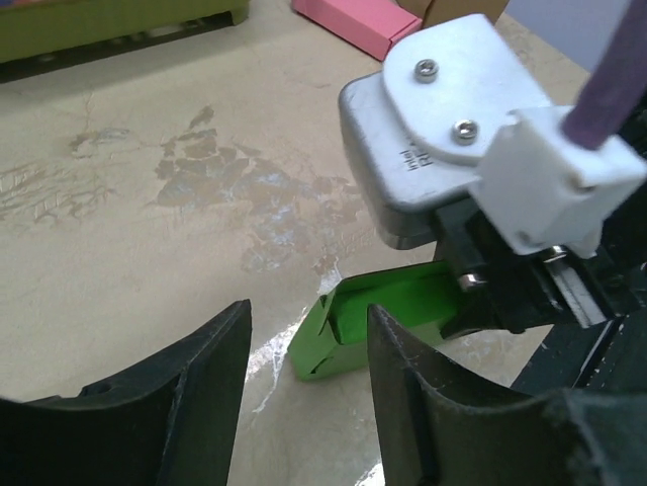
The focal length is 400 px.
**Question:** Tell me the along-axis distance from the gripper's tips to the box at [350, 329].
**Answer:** 1.0 centimeters along the approach axis.

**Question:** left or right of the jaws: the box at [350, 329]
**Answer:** I'd say right.

